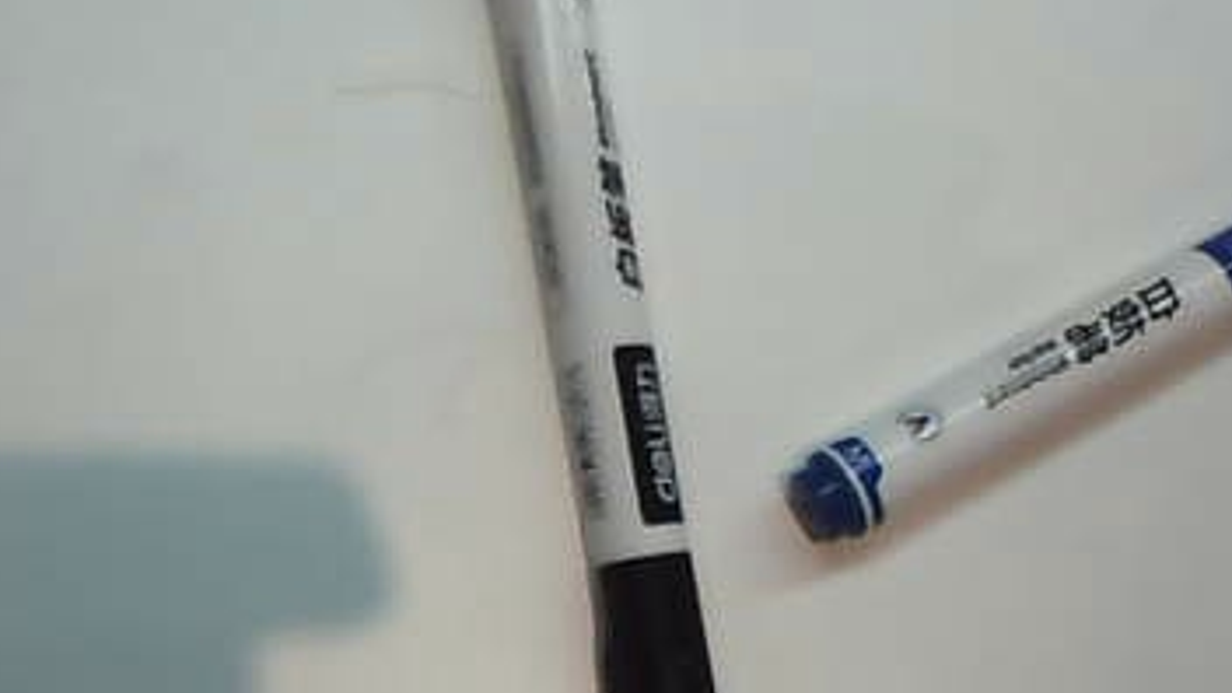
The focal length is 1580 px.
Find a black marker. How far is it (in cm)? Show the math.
Pixel: (656, 677)
Edge pixels: (549, 318), (642, 302)
Span in the image = sqrt((642 - 549)^2 + (318 - 302)^2) = 94 px
Physical span: about 1.5 cm
Depth = focal length * physical span / span in the image = 1580 * 1.5 / 94 = 25.2 cm
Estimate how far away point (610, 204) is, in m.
0.247
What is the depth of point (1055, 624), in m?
0.264
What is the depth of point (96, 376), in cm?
24.3
